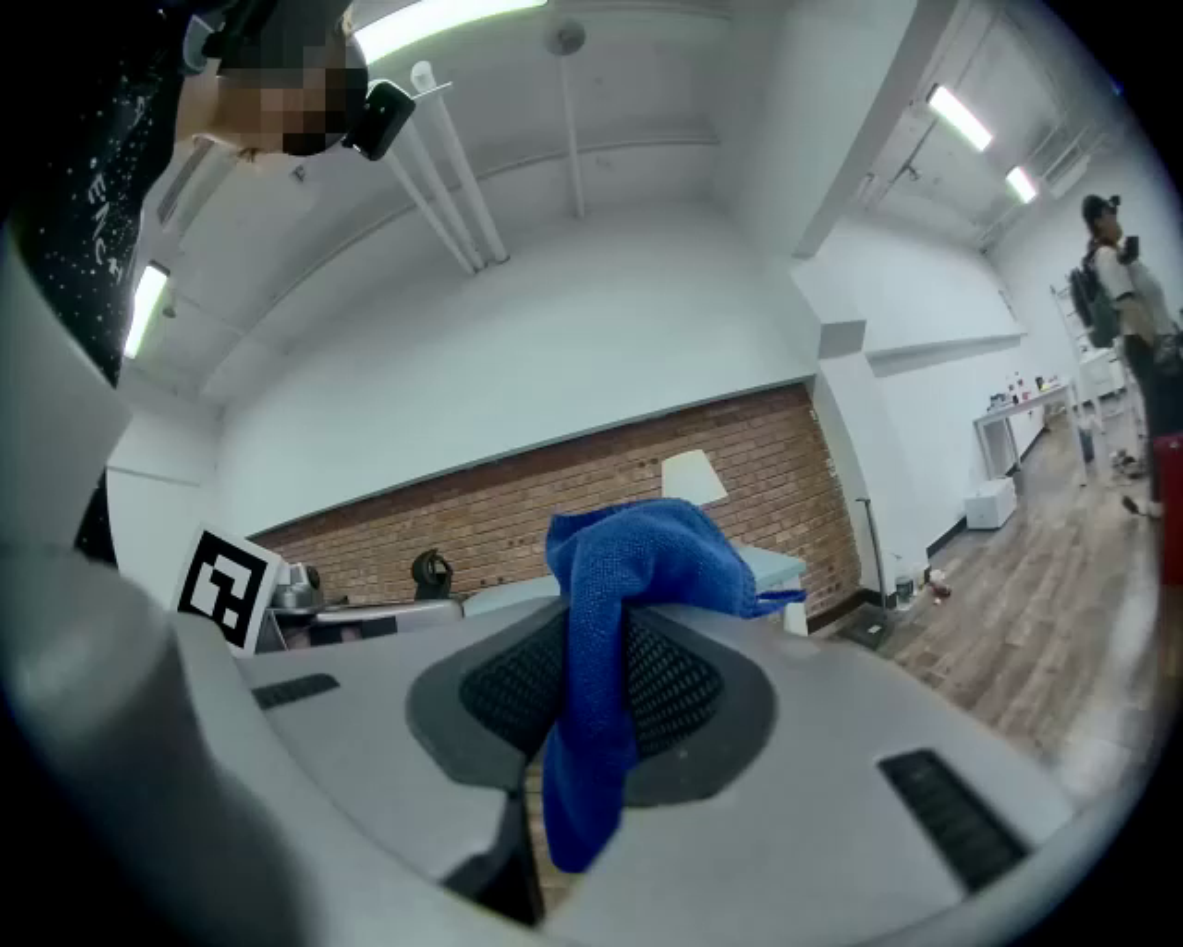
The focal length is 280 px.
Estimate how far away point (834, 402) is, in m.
1.267
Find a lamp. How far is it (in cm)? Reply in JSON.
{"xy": [688, 474], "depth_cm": 84.7}
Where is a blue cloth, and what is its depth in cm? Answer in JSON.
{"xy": [651, 550], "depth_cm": 9.8}
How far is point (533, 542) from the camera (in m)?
1.459
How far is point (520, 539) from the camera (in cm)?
146.7
